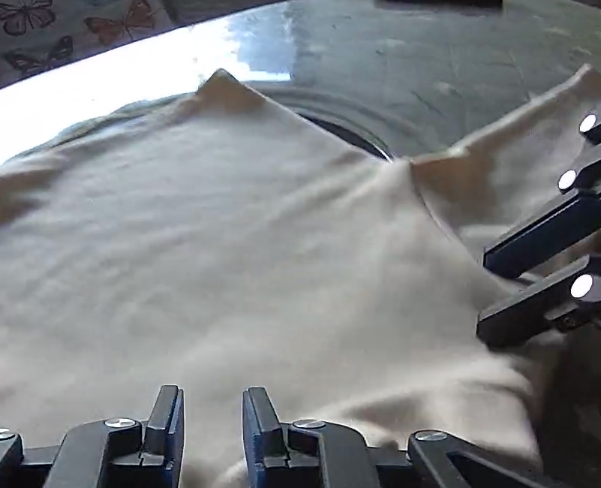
- Depth of the cream garment seen at [176, 248] from the viewer?
- about 26.8 cm
- What's the depth to pixel [318, 403]?
- about 18.5 cm
- What's the depth of the butterfly-cushioned sofa seen at [28, 31] in this frame?
- about 149.5 cm
- Which sits in front relative to the camera, the round quilted table seen at [432, 59] or pixel [313, 281]?
- pixel [313, 281]
